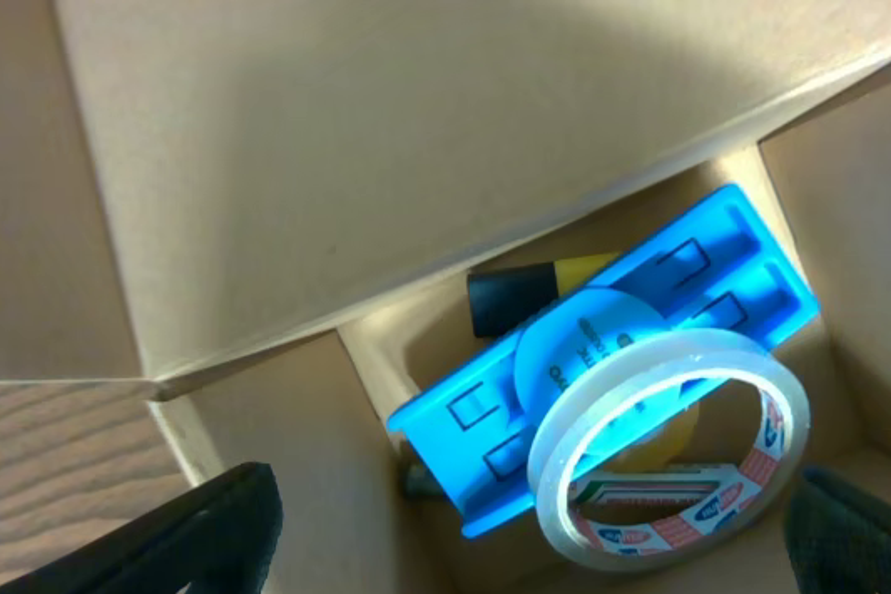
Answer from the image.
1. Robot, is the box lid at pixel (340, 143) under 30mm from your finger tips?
nope
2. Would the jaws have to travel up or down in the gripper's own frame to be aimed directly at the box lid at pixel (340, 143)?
up
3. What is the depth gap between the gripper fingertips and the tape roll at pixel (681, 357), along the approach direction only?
59mm
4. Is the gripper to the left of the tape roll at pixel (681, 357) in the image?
yep
